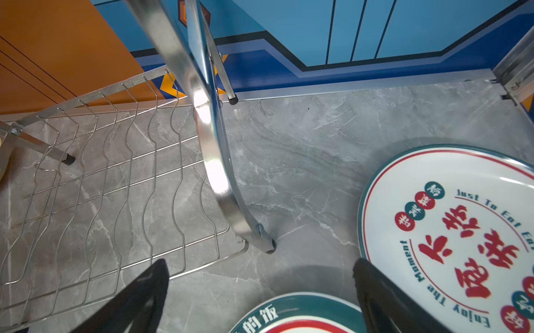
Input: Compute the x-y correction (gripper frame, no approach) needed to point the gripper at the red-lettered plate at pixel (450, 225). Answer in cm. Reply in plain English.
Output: The in-plane displacement from the gripper axis to the red-lettered plate at pixel (450, 225) amounts to 19 cm right and 5 cm down.
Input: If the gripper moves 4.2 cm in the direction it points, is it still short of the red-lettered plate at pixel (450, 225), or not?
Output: Yes.
